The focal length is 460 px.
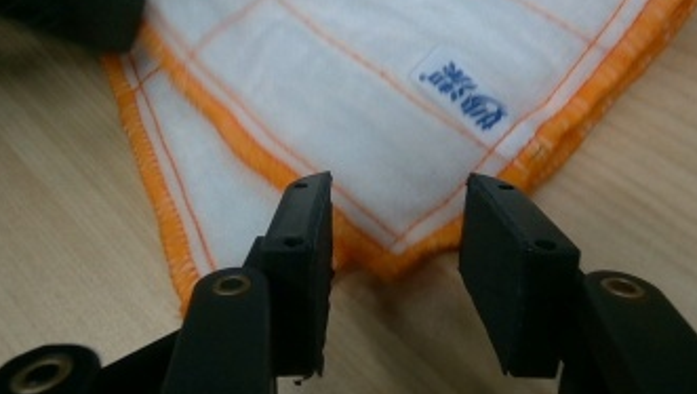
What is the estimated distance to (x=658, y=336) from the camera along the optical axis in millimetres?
56

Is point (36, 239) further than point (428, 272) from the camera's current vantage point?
Yes

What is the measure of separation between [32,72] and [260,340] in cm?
17.7

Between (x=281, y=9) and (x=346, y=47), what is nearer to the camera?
(x=346, y=47)

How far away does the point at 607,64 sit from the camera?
12.4 centimetres

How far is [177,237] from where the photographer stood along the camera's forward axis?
125 millimetres

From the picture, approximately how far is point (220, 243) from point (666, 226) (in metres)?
0.114

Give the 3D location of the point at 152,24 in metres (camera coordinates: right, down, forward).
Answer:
(-0.067, -0.059, 0.156)

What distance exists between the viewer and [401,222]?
0.346 feet

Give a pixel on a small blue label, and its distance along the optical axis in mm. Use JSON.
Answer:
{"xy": [462, 87], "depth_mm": 111}

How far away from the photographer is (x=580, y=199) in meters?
0.122

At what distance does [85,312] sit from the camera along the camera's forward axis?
0.127 metres

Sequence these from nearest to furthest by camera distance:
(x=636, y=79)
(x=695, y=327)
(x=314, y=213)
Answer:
(x=314, y=213)
(x=695, y=327)
(x=636, y=79)

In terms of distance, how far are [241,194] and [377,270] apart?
0.135ft

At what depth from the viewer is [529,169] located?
0.114 meters

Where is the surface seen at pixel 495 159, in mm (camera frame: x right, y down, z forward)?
(34, -9, 106)

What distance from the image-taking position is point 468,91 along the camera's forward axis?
0.112 meters

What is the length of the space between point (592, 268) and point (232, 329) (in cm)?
9.4

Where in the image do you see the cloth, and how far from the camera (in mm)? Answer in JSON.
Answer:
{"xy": [413, 34], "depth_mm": 123}
